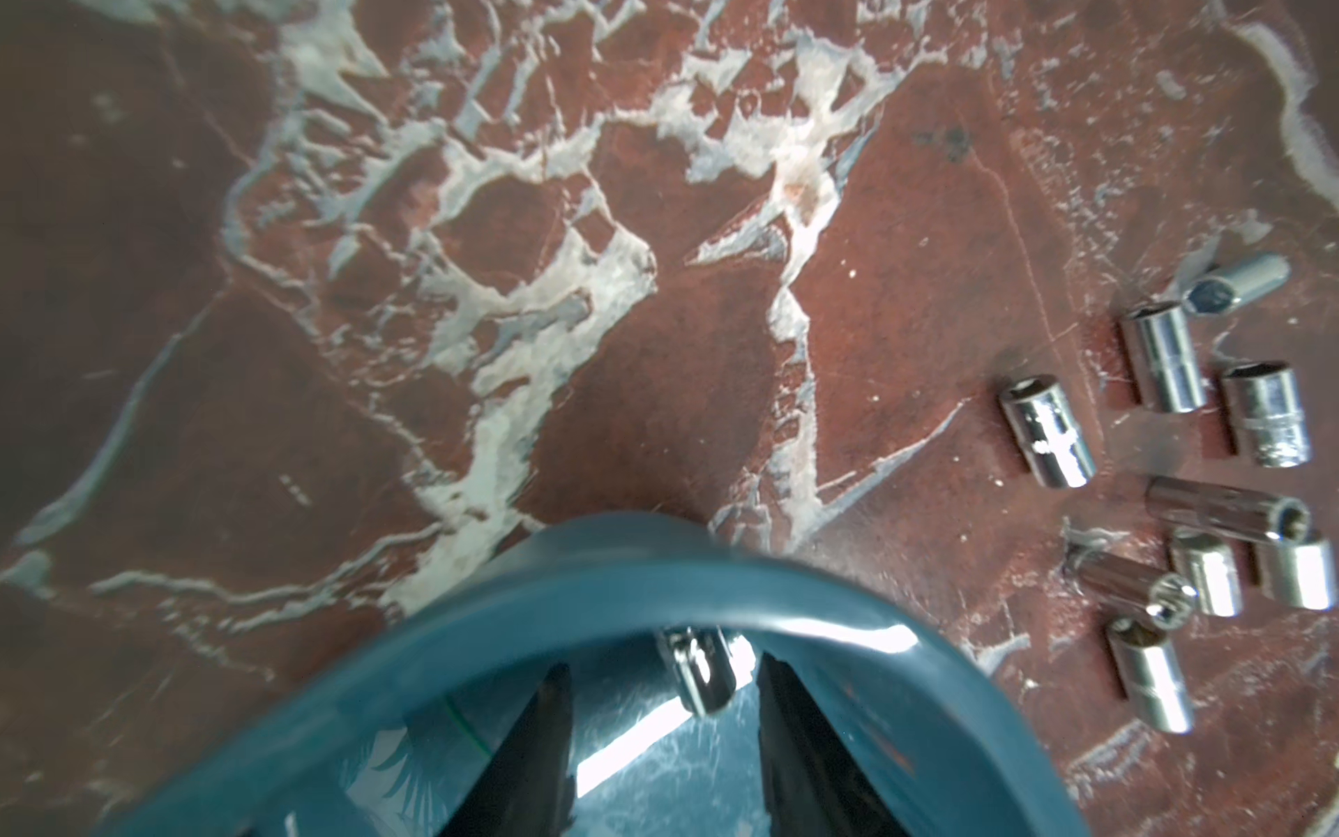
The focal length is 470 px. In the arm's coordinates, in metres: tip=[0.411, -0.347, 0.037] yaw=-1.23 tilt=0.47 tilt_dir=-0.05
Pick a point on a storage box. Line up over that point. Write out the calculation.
Storage box: pixel (616, 579)
Spot straight below the gripper: (664, 668)
Error right in the picture ~ -0.015 m
Error up in the picture ~ 0.039 m
Picture right, in the arm's axes = (cos(yaw), sin(yaw)) = (cos(-1.23), sin(-1.23)) = (0.334, -0.942)
Picture up, in the arm's axes = (-sin(yaw), cos(yaw)) = (0.942, 0.334)
Move = error right * picture right + error up * picture up = -0.015 * (0.334, -0.942) + 0.039 * (0.942, 0.334) = (0.032, 0.027) m
New position = tip + move = (0.411, -0.347) + (0.032, 0.027) = (0.443, -0.320) m
Length of the move = sqrt(0.032**2 + 0.027**2) = 0.042 m
Lined up to begin with (within 0.02 m)? 0.042 >= 0.02, so no
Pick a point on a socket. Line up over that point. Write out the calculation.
Socket: pixel (699, 671)
Spot straight below the gripper: (664, 668)
Error right in the picture ~ 0.007 m
Error up in the picture ~ 0.001 m
Picture right, in the arm's axes = (cos(yaw), sin(yaw)) = (cos(-1.23), sin(-1.23)) = (0.334, -0.942)
Picture up, in the arm's axes = (-sin(yaw), cos(yaw)) = (0.942, 0.334)
Move = error right * picture right + error up * picture up = 0.007 * (0.334, -0.942) + 0.001 * (0.942, 0.334) = (0.003, -0.006) m
New position = tip + move = (0.411, -0.347) + (0.003, -0.006) = (0.414, -0.353) m
Length of the move = sqrt(0.003**2 + (-0.006)**2) = 0.007 m
Lined up to begin with (within 0.02 m)? 0.007 < 0.02, so yes
